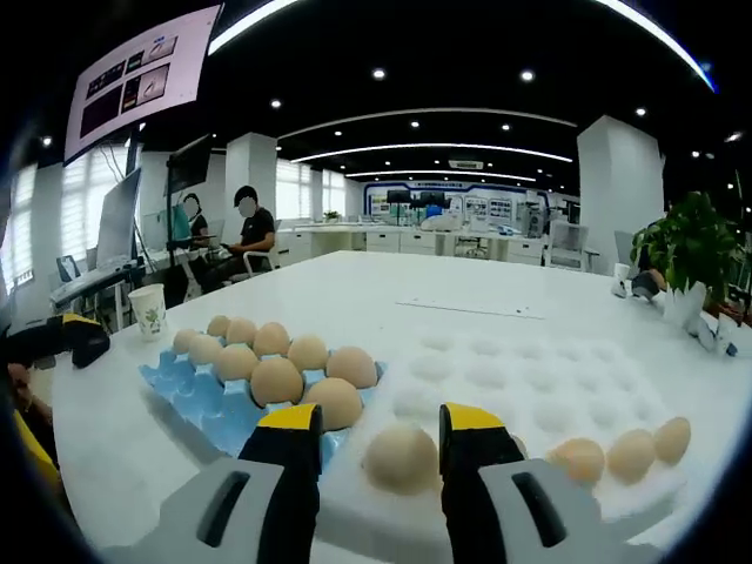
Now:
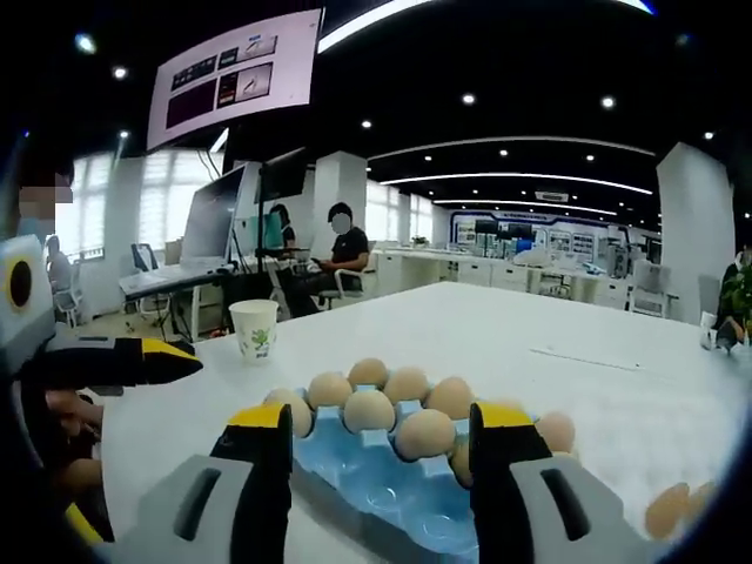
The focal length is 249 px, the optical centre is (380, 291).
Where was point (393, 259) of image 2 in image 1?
[302, 235]
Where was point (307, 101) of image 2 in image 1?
[194, 98]
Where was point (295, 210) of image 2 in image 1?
[205, 198]
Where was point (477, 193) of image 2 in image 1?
[390, 164]
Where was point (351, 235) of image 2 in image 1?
[258, 217]
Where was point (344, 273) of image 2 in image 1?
[252, 254]
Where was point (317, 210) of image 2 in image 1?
[228, 195]
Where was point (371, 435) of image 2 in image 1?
[202, 368]
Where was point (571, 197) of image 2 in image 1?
[486, 165]
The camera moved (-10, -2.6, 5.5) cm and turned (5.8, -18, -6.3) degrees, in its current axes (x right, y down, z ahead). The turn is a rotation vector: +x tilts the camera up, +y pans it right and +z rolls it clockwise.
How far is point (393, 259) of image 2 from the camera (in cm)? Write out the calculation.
Same point in image 1: (302, 235)
Lens distortion: small
Without the rotation = (302, 235) rotated by (-5.8, 18, 6.3) degrees = (388, 259)
Shift in x = 388 − 393 = -5 px, too small to triangulate
Estimated depth ≈ 333.5 cm
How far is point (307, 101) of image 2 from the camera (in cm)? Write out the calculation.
Same point in image 1: (194, 98)
Lens distortion: too large to triangulate
Estimated depth ≈ 44.3 cm
